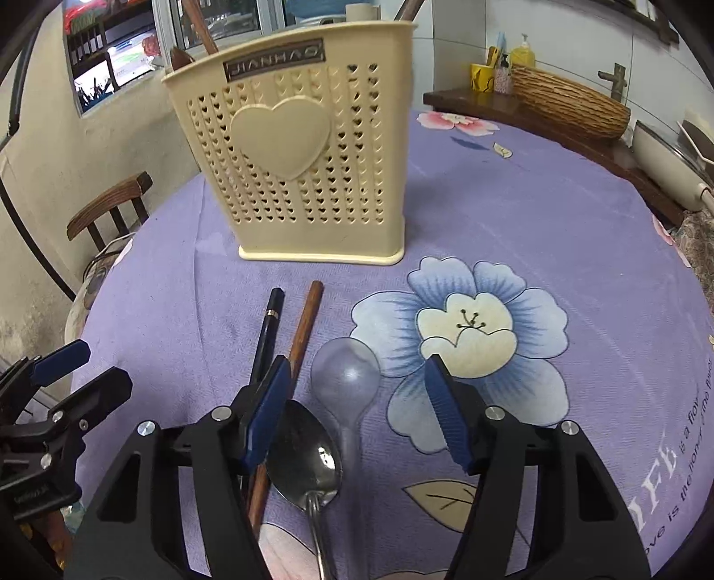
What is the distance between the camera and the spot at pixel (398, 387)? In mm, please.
Around 139 mm.
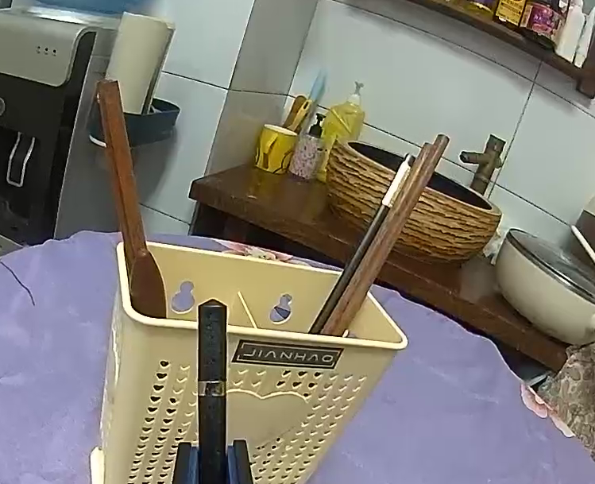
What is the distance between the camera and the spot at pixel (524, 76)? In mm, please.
Around 1126 mm.
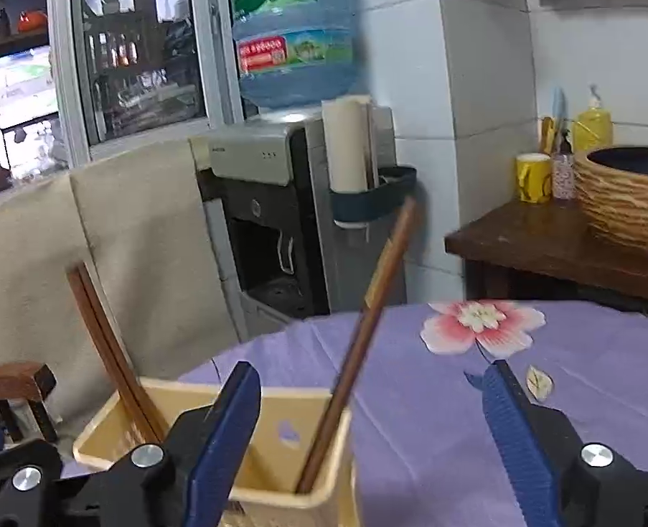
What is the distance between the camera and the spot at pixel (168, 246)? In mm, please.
Around 1004 mm.
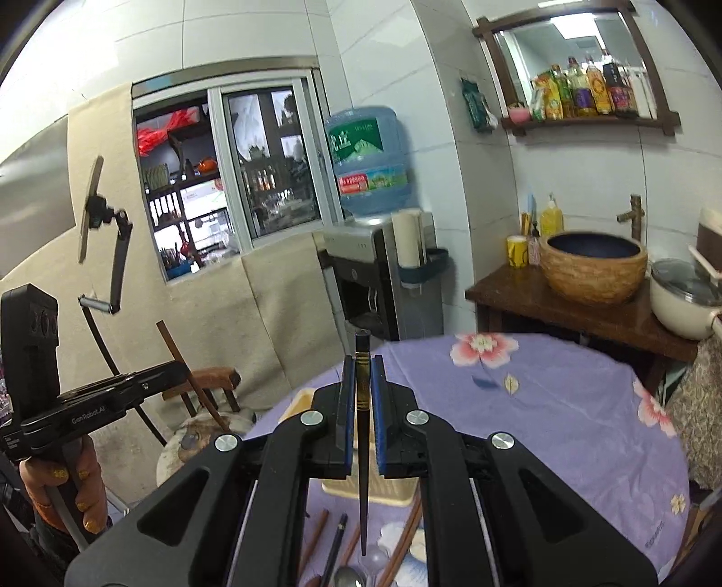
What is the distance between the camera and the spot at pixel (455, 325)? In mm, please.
Around 1071 mm.
